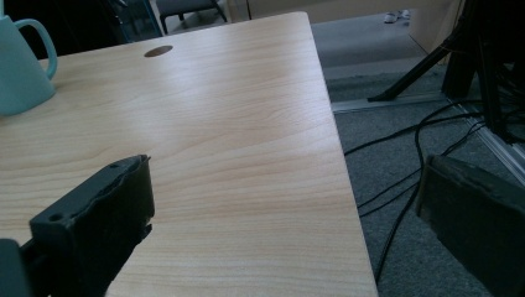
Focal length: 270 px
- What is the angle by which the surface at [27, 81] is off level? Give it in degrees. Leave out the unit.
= 85
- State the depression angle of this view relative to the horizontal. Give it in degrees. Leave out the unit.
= 39
